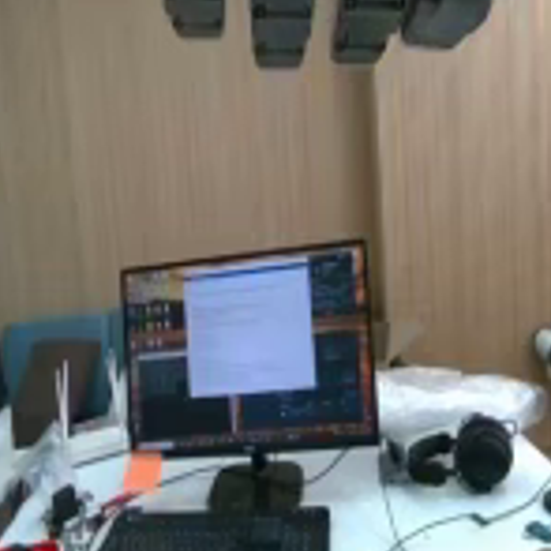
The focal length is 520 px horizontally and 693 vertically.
### Find the black keyboard. Give the pixel, then the depth in meters.
[211, 545], 1.0 metres

### Estimate the distance from the camera to the monitor at [249, 357]. No need to be exact. Reply in plain English.
Estimated at 1.1 metres.

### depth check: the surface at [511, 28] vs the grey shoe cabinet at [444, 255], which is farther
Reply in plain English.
I can't tell, because I don't see any grey shoe cabinet.

